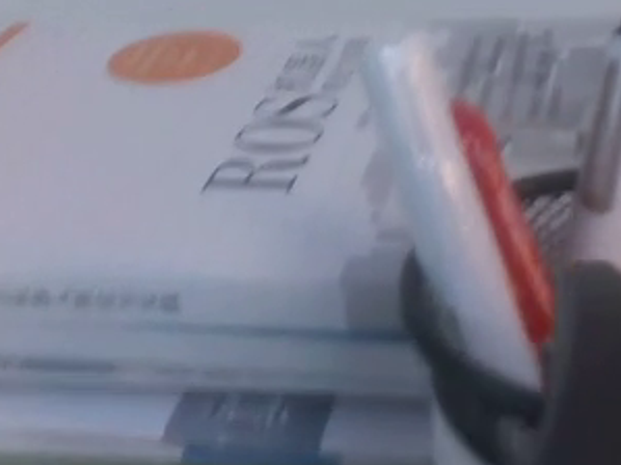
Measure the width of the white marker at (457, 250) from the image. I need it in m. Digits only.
0.014
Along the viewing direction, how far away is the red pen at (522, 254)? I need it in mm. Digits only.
247
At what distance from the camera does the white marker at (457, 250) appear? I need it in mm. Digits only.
239
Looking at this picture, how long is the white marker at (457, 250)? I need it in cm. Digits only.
6.5
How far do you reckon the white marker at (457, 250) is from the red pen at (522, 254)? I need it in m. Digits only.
0.015
